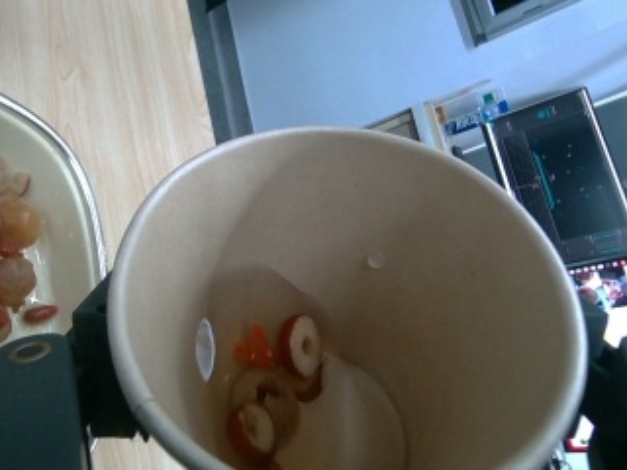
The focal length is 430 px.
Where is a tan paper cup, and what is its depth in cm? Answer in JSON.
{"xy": [332, 224], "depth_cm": 11.4}
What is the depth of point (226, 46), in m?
1.744
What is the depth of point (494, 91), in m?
1.361
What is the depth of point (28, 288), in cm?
15.4
